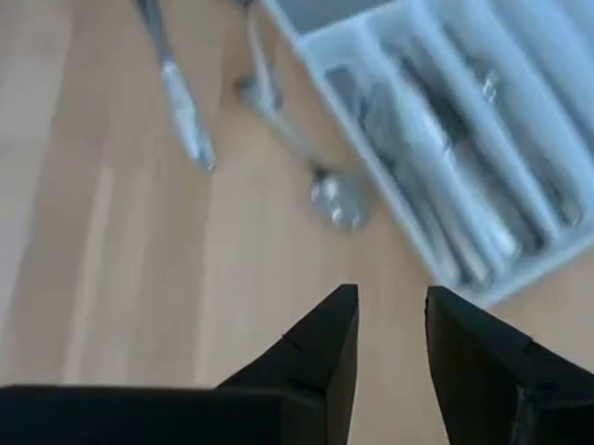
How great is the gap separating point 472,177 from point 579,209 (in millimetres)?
100

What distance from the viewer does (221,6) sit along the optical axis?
43.9 centimetres

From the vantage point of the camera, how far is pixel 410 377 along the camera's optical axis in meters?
0.323

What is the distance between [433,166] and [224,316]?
0.688 ft

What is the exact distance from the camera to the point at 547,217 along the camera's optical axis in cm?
34.3

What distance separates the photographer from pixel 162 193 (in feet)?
1.226

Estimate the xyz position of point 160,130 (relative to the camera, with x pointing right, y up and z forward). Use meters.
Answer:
(-0.118, 0.080, 0.393)

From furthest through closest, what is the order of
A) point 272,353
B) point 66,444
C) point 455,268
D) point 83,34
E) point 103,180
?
point 83,34, point 103,180, point 455,268, point 272,353, point 66,444

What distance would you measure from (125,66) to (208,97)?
0.272 feet

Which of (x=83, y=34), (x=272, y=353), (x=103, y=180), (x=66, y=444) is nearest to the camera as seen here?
(x=66, y=444)

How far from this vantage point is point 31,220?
0.367 m

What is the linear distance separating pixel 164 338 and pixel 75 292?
0.078 metres

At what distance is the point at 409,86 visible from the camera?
39.4 centimetres

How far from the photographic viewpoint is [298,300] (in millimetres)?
343

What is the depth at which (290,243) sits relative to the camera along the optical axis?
0.359 m

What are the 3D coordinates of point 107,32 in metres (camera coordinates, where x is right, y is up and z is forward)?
(-0.176, 0.178, 0.427)

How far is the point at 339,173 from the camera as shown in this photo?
1.243 ft

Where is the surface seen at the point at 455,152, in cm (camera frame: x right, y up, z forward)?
(13.8, 6.2, 36.8)

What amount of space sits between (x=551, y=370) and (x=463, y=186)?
309mm

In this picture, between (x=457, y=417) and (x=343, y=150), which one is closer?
(x=457, y=417)

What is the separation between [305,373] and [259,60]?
1.296 feet

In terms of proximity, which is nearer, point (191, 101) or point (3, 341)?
point (3, 341)

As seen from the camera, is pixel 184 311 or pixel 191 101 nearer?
pixel 184 311
